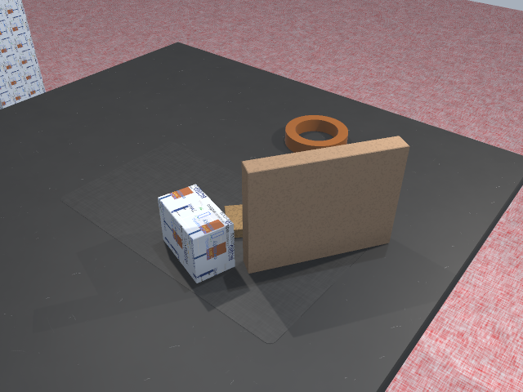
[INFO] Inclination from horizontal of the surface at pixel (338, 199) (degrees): 90°
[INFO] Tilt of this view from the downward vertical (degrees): 53°
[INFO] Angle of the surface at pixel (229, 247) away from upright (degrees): 0°
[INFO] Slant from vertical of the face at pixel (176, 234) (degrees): 0°
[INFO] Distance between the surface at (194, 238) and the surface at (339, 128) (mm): 418 mm
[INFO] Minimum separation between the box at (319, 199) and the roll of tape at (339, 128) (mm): 201 mm
